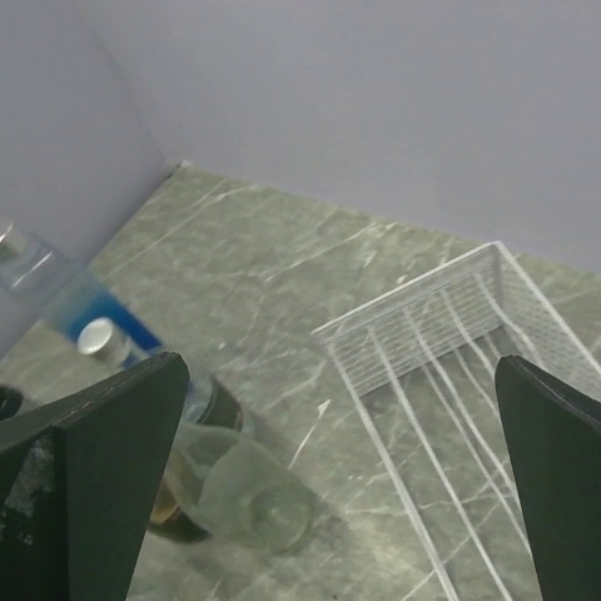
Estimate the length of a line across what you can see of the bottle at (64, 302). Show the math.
Physical span ≈ 6.1 cm
Opposite edges: (47, 324), (88, 272)
Span in the image = √((88 − 47)² + (324 − 272)²) = 66 px
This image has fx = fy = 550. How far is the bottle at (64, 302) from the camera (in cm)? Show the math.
Depth = focal length × physical span / span in the image = 550 × 6.1 / 66 = 50.8 cm
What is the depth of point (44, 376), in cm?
76.9
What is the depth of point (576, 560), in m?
0.095
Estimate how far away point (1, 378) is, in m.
0.788
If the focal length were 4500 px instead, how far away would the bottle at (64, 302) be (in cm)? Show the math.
Depth = focal length × physical span / span in the image = 4500 × 6.1 / 66 = 415.9 cm
